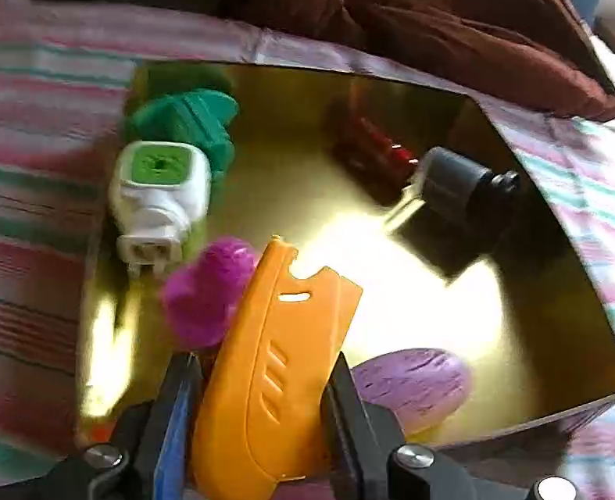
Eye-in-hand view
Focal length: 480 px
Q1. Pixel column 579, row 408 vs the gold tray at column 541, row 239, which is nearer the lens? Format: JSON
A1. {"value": "pixel column 579, row 408"}

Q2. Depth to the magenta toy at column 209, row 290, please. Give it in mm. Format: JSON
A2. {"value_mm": 218}

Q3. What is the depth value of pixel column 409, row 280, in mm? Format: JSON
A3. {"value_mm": 302}

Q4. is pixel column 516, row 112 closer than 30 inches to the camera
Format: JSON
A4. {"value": true}

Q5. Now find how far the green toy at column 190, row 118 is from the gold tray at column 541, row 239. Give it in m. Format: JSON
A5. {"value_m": 0.254}

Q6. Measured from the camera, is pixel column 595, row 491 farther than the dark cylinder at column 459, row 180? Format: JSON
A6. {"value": false}

